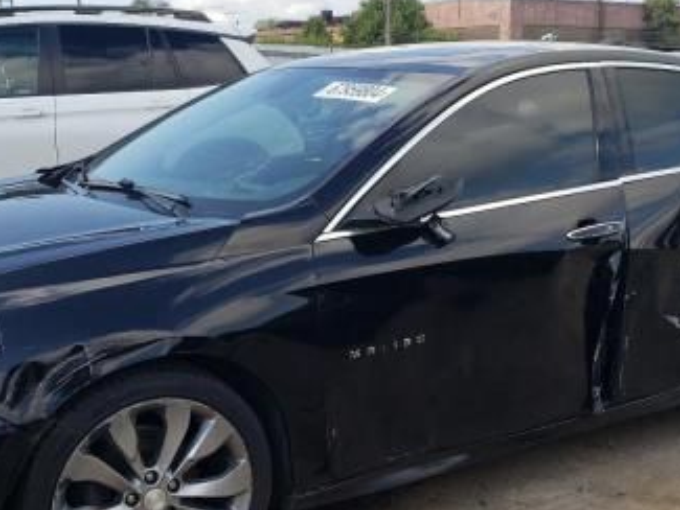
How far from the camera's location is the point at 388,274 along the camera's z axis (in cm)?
343

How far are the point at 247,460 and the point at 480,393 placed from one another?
0.89m

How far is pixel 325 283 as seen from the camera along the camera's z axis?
3318 millimetres

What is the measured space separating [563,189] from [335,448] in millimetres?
1259

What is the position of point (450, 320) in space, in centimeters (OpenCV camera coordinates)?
(36, 21, 356)

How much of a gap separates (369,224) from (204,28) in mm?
5673

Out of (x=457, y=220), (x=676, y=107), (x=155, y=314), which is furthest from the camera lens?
(x=676, y=107)

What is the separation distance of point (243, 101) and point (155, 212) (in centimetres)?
102

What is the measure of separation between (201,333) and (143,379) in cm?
21

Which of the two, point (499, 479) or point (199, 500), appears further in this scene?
point (499, 479)

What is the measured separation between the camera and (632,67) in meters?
4.29

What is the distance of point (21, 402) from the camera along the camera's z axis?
2807 millimetres

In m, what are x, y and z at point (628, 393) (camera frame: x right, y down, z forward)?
(1.08, 0.52, 4.12)

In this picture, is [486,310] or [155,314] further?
[486,310]

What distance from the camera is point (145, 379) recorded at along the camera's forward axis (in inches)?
118

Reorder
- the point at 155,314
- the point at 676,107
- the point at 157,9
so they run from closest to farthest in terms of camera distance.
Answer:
1. the point at 155,314
2. the point at 676,107
3. the point at 157,9

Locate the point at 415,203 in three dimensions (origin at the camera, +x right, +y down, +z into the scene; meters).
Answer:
(0.23, -0.16, 3.47)

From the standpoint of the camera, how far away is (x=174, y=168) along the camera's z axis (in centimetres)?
402

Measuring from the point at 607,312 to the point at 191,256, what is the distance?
63.6 inches

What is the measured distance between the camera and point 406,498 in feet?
13.2

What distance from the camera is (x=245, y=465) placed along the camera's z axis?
3196 mm

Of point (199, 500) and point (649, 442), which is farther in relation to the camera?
point (649, 442)

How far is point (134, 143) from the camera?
4482 millimetres
